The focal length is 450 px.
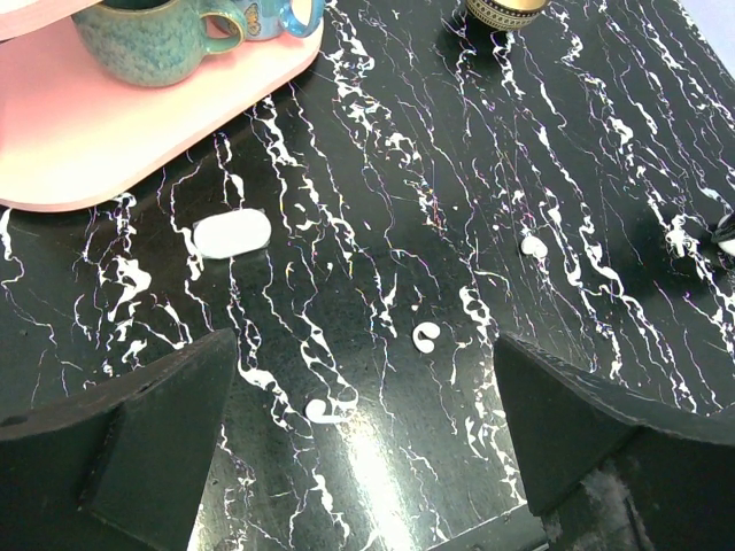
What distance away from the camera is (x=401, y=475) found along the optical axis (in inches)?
14.83

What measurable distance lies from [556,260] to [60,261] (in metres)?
0.48

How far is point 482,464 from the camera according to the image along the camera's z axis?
1.293 ft

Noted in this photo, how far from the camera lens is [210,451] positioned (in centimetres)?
12.8

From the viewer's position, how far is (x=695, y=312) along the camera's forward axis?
50.3cm

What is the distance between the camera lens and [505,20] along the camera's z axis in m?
0.54

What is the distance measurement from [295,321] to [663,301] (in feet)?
1.34

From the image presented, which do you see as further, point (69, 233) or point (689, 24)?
point (689, 24)

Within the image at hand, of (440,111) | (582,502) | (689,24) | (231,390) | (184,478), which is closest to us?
(582,502)

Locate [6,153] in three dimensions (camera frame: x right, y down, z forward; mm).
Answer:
(-304, -106, 371)

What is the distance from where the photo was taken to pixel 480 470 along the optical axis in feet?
1.29

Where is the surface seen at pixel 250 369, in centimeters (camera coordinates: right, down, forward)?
(-10.1, 7.6, 38.1)

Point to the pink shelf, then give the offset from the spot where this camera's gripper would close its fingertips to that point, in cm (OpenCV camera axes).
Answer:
(69, 138), offset (-26.0, -14.3, 23.8)

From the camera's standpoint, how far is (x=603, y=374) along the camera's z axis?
45.1 centimetres

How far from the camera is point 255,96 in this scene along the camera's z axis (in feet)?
1.49

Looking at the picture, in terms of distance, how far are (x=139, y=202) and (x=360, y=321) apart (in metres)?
0.23

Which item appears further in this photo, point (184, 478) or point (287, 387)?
point (287, 387)

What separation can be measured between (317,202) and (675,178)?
468 millimetres
